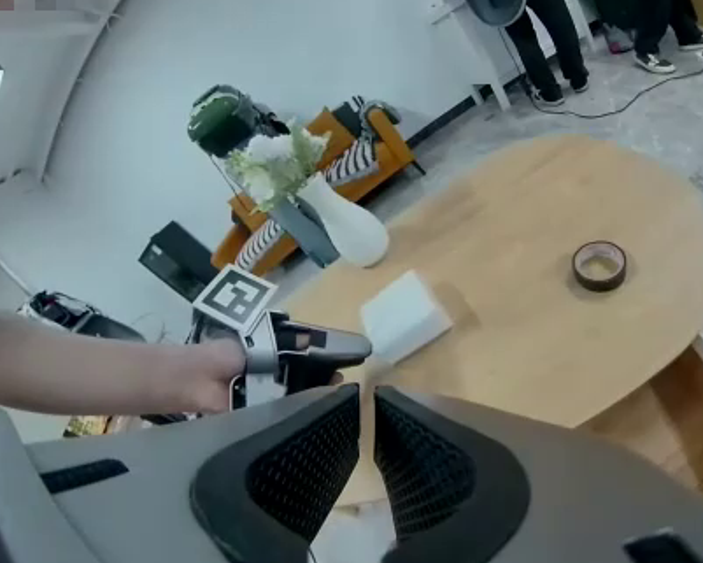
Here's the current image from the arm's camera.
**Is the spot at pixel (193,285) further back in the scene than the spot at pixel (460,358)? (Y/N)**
Y

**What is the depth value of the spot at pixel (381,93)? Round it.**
173 centimeters

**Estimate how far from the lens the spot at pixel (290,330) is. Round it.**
28 centimeters

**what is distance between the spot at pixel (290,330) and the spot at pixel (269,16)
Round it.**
227 centimeters

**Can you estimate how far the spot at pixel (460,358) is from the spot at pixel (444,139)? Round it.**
191 centimeters

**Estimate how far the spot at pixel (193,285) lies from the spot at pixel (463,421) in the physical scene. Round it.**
280 centimeters

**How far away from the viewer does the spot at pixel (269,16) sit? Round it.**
134 centimeters

